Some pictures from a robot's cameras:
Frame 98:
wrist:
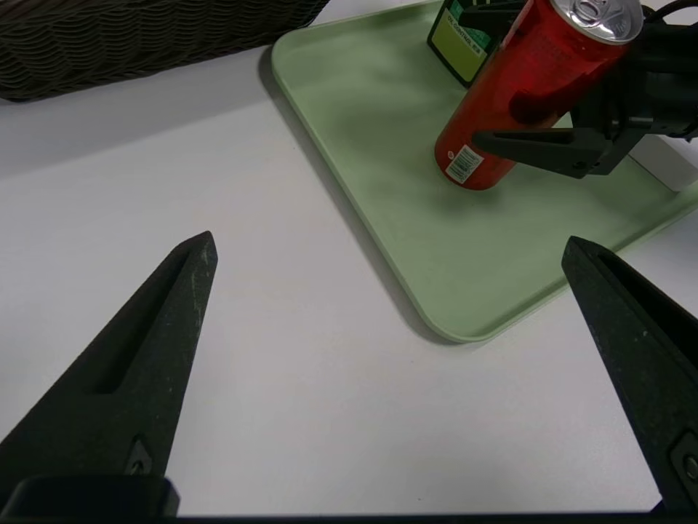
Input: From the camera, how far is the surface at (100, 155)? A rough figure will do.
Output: The depth is 300 millimetres.
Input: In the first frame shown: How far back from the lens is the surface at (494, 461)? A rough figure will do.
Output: I'd say 277 millimetres.
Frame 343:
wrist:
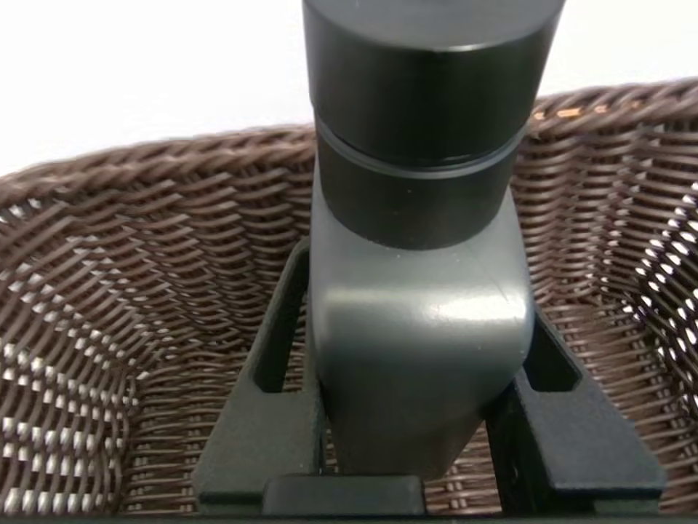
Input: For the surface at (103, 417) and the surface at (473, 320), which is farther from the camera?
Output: Probably the surface at (103, 417).
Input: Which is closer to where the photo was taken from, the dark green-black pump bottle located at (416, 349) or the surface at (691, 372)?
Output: That would be the dark green-black pump bottle located at (416, 349).
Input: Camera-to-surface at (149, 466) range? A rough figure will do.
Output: The camera is 197 millimetres from the surface at (149, 466).
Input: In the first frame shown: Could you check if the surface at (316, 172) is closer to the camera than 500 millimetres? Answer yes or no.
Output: Yes
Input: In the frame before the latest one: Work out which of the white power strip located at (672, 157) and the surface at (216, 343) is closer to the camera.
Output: The surface at (216, 343).
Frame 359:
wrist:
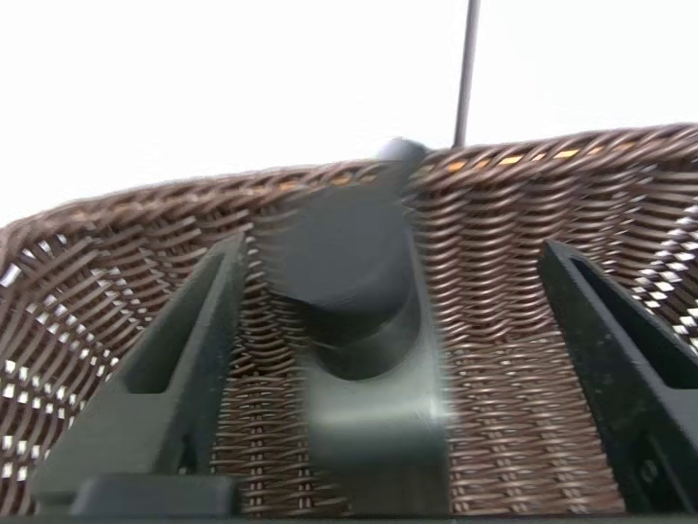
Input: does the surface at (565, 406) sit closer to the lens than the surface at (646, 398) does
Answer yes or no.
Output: No
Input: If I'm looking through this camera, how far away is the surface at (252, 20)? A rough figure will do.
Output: Maybe 142 millimetres.
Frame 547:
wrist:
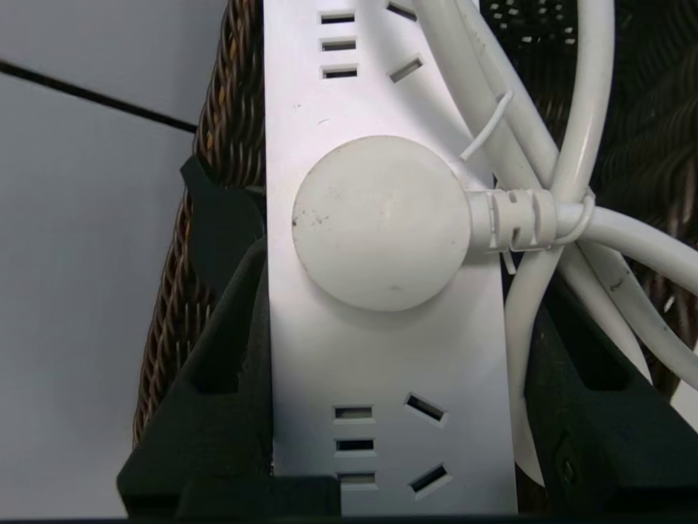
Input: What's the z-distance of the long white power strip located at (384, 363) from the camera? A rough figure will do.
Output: It's about 103 millimetres away.
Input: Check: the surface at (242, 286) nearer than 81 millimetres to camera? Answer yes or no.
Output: No
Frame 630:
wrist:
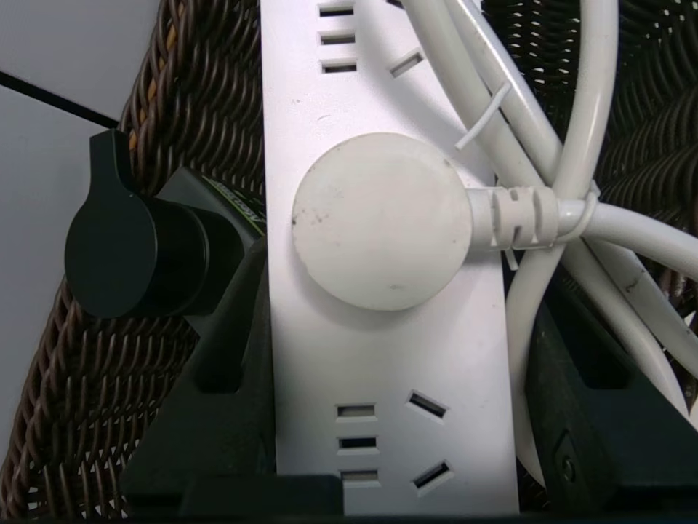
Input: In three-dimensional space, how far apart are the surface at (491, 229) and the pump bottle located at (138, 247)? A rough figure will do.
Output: Roughly 81 millimetres.
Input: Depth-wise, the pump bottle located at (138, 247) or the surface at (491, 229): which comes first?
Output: That would be the surface at (491, 229).
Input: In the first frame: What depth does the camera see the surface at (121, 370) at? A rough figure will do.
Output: Around 77 millimetres.
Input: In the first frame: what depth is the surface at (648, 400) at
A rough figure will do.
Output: Close to 88 millimetres.
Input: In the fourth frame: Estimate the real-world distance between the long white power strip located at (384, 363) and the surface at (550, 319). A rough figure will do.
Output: Around 37 millimetres, point to point.
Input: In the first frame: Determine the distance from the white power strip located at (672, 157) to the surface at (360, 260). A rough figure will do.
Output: Close to 282 millimetres.
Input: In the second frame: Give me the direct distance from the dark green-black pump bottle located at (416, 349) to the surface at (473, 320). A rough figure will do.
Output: It's about 10 millimetres.
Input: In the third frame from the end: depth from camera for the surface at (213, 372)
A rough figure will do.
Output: About 97 millimetres.
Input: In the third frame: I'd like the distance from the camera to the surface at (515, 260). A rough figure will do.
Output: It's roughly 203 millimetres from the lens.
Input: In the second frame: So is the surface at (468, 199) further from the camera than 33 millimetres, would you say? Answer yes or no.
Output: Yes
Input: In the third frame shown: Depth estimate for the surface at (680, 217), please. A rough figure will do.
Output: Roughly 185 millimetres from the viewpoint.
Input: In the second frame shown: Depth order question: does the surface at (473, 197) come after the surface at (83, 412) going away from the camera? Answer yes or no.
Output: No
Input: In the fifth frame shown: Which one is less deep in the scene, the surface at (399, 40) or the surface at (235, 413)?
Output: The surface at (235, 413) is the nearer one.
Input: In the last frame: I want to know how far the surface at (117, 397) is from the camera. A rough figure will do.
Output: I'd estimate 208 millimetres.
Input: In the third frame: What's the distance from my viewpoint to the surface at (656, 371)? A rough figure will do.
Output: 89 millimetres.
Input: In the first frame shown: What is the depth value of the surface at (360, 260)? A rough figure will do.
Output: It's roughly 310 millimetres from the lens.
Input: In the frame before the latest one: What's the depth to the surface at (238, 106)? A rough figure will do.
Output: Depth: 214 millimetres.
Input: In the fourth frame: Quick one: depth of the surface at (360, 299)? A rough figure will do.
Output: Its depth is about 90 millimetres.
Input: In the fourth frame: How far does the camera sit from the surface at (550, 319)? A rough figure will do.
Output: Close to 101 millimetres.
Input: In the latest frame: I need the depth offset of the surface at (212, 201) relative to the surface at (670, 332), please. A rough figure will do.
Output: By about 40 millimetres.
